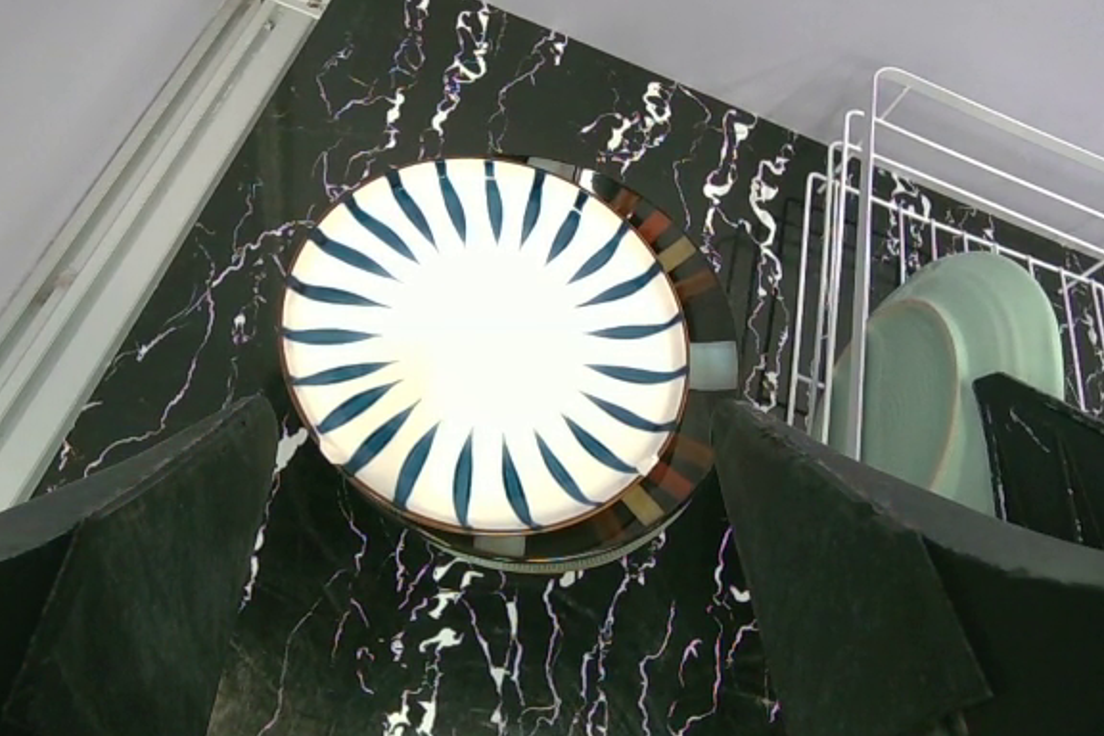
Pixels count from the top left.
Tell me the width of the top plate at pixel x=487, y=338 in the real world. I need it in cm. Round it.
20
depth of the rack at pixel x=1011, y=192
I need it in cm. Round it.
63
